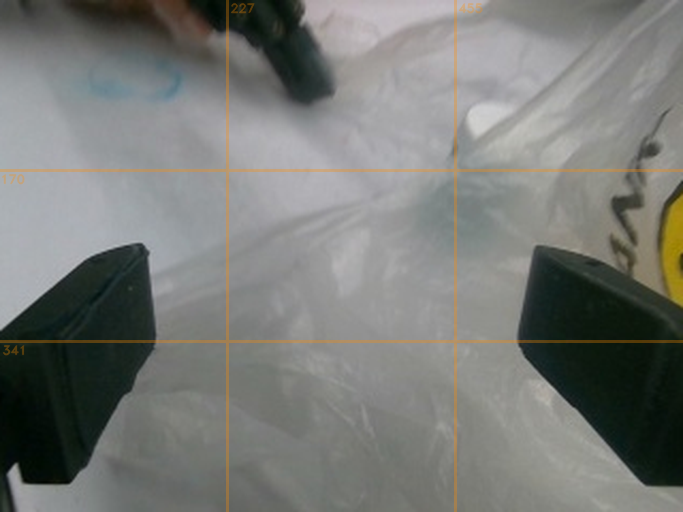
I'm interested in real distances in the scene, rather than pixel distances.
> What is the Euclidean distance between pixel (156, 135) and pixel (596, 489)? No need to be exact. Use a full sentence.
The actual distance between pixel (156, 135) and pixel (596, 489) is close to 24 cm.
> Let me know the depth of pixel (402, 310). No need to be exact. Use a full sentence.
The range from the camera to pixel (402, 310) is 20 cm.
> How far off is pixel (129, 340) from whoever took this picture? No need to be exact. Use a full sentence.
Pixel (129, 340) sits 8 cm from the camera.
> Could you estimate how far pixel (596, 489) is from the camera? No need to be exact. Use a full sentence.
The estimated depth of pixel (596, 489) from the camera is 18 cm.
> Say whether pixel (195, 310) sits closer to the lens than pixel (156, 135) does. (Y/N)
Y.
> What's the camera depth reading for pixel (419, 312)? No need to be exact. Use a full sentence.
The z-distance from the camera to pixel (419, 312) is 20 cm.
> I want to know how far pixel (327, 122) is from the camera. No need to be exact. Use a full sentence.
The depth of pixel (327, 122) is 26 cm.
